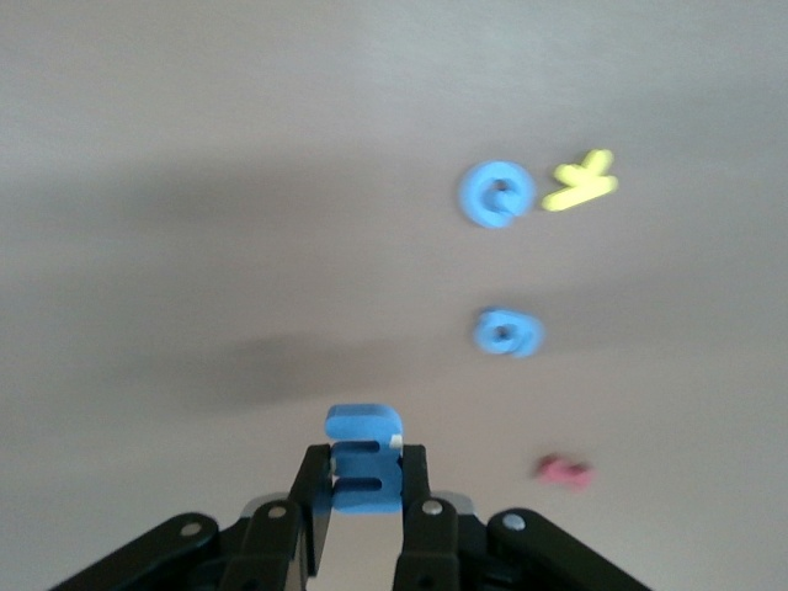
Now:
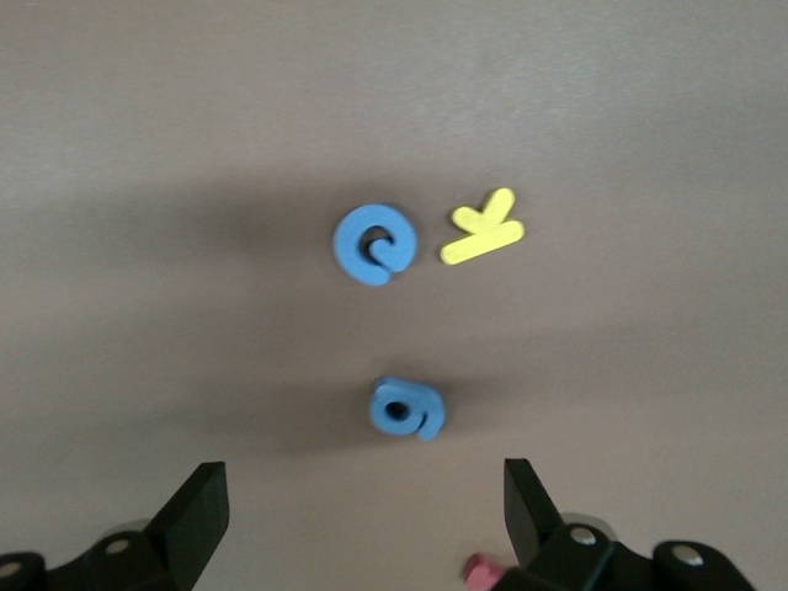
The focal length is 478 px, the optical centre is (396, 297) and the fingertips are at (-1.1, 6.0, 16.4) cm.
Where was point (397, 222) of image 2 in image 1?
[516, 176]
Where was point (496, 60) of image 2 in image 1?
[600, 46]
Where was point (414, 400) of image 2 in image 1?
[518, 323]
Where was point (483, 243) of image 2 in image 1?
[583, 193]
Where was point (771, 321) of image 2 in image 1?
out of view
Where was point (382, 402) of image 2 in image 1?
[490, 326]
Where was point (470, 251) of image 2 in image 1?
[572, 200]
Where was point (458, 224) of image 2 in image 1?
[563, 178]
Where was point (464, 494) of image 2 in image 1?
[548, 402]
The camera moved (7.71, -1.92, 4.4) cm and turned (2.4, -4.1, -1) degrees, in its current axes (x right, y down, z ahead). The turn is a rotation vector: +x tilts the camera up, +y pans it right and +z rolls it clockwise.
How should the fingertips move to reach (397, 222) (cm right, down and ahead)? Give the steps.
In image 1: (516, 176)
Lens distortion: small
With the camera's turn undone = (516, 176) rotated by (-2.4, 4.1, 1) degrees = (554, 197)
Parallax in x = 554 - 397 = 157 px
Pixels from centre = 554 - 396 = 158 px
Depth = (focal length × move right - pixels from centre × move ahead) / parallax = (478 × 7.71 - 158 × 4.4) / 157 = (3685.38 - 695.2) / 157 = 2990.18 / 157 = 19.0 cm
Right of the camera = (x - centre x) × depth / focal length = (397 - 396) × 19.0 / 478 = 0.0 cm
Down from the camera = (y - centre y) × depth / focal length = (222 - 297) × 19.0 / 478 = -3.0 cm
Offset = (right, down, depth) - fingertips = (0.0, -3.0, 19.0) - (-1.1, 6.0, 16.4) = (1.1, -9.0, 2.6) cm
Would the fingertips close on that exact spot? no
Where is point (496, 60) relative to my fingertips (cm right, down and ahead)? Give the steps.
In image 1: (600, 46)
Lens distortion: small
With the camera's turn undone = (600, 46) rotated by (-2.4, 4.1, 1) degrees = (641, 67)
Parallax in x = 641 - 496 = 145 px
Pixels from centre = 641 - 396 = 245 px
Depth = (focal length × move right - pixels from centre × move ahead) / parallax = (478 × 7.71 - 245 × 4.4) / 145 = (3685.38 - 1078) / 145 = 2607.38 / 145 = 18.0 cm
Right of the camera = (x - centre x) × depth / focal length = (496 - 396) × 18.0 / 478 = 3.8 cm
Down from the camera = (y - centre y) × depth / focal length = (60 - 297) × 18.0 / 478 = -8.9 cm
Offset = (right, down, depth) - fingertips = (3.8, -8.9, 18.0) - (-1.1, 6.0, 16.4) = (4.9, -14.9, 1.6) cm
Would the fingertips close on that exact spot? no
